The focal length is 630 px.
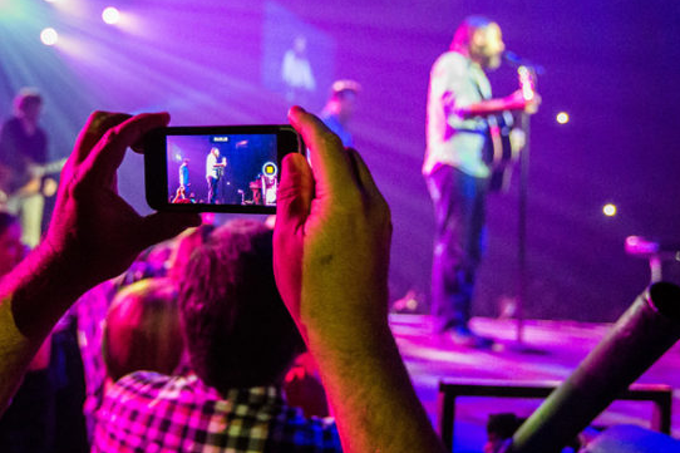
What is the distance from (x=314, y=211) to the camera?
662 millimetres

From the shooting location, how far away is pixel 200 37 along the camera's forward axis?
9.98 meters

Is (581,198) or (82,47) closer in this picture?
(581,198)

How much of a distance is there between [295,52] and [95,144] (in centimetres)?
886

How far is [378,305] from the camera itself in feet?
2.06

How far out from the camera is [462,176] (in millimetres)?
4965

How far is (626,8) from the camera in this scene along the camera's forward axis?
812 cm

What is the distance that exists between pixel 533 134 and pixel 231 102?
469cm

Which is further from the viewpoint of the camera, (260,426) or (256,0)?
(256,0)

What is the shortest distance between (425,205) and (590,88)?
8.38 feet

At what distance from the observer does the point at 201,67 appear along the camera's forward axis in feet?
33.5

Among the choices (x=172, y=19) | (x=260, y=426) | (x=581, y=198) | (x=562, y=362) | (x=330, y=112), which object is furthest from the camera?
(x=172, y=19)

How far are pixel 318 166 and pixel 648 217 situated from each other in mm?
8192

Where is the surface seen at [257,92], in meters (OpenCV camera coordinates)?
(-1.29, -2.10, 9.88)

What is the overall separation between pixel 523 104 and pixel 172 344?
3311 mm

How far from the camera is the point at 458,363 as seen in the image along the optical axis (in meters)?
4.31

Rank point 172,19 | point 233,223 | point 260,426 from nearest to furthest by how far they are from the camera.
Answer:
point 260,426, point 233,223, point 172,19

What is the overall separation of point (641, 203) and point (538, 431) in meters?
7.38

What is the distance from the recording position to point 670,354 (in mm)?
5103

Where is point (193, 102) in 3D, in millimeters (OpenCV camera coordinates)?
(-2411, -2043, 10369)

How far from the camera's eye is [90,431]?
2.35 meters

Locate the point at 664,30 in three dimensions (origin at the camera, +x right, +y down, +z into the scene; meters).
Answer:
(4.01, -2.42, 7.99)
